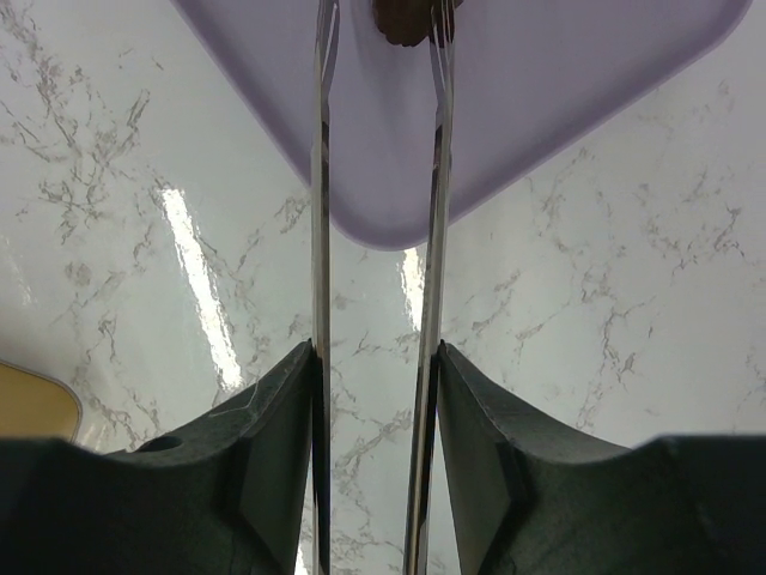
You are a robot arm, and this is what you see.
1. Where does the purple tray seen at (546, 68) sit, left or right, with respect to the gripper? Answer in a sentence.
Pretty sure it's right.
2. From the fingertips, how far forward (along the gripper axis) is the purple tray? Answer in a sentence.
The purple tray is 5.4 inches ahead.
